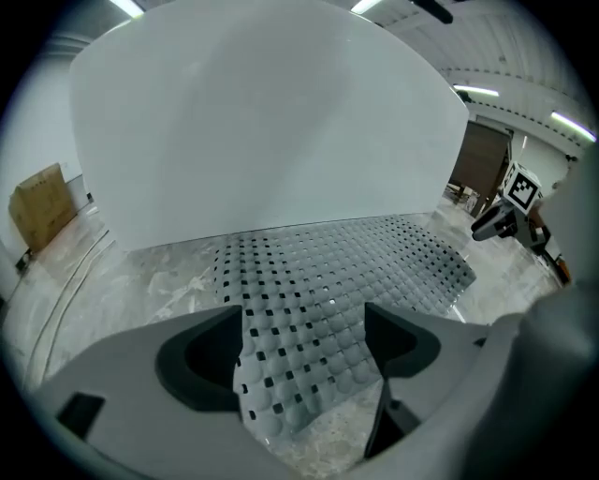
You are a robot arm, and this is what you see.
Depth estimate for the spot at <214, 142>, please.
[A] 8.9 inches [B] 5.8 inches [C] 3.8 inches

[A]

need distance the spot at <299, 349> to the mat at <346, 262>
[A] 4.8 inches [B] 7.5 inches

[B]

Is the spot at <338, 108> nearer to the point the photo was taken from than the spot at <419, 221>?
[A] No [B] Yes

[B]

